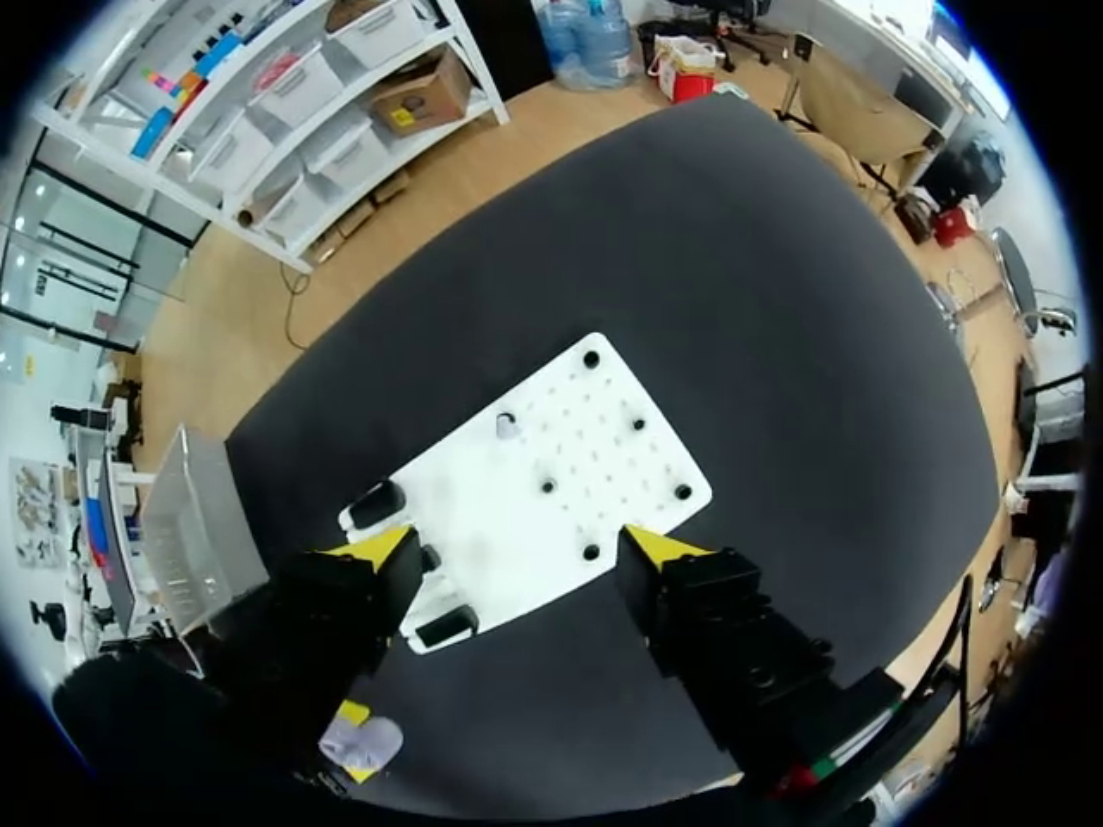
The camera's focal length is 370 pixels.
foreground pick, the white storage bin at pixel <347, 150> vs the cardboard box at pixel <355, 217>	the white storage bin
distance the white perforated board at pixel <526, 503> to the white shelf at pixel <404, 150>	152.9 cm
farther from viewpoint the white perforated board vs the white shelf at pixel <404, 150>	the white shelf
